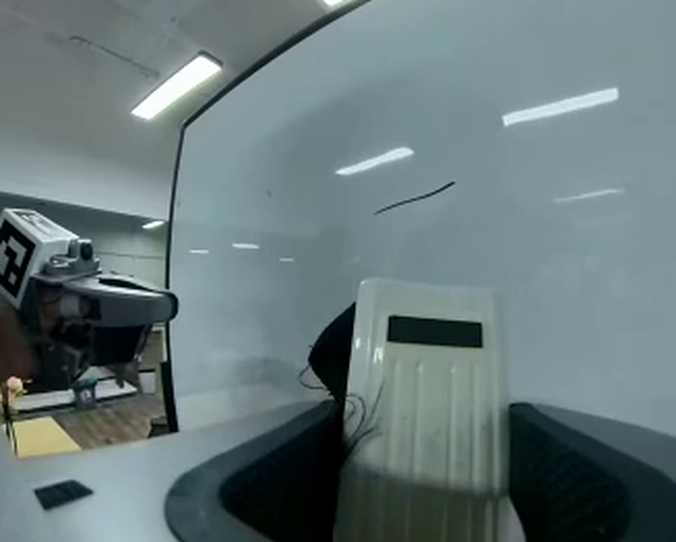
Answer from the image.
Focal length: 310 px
**Question:** Which one is closer to the lens, point x=542, y=429 or the black stroke at x=437, y=191, in this image?
A: the black stroke at x=437, y=191
B: point x=542, y=429
**Answer:** B

**Question:** Is point x=532, y=205 located more distant from the camera compared to point x=275, y=7?
A: No
B: Yes
**Answer:** A

**Question:** Please report the distance between the lens and point x=428, y=348.
A: 9.2 cm
B: 20.0 cm
**Answer:** A

**Question:** Point x=424, y=166 and the black stroke at x=437, y=191: distance?
A: 12.1 cm
B: 6.1 cm
C: 3.1 cm
D: 24.0 cm
**Answer:** C

**Question:** Could you estimate how far point x=422, y=251 is from the camera?
A: 28.7 cm
B: 85.8 cm
C: 49.6 cm
**Answer:** A

**Question:** Is point x=273, y=32 at less than 150 cm from the camera?
A: Yes
B: No
**Answer:** B

**Question:** Camera distance of point x=424, y=166?
A: 14.6 cm
B: 28.9 cm
**Answer:** B

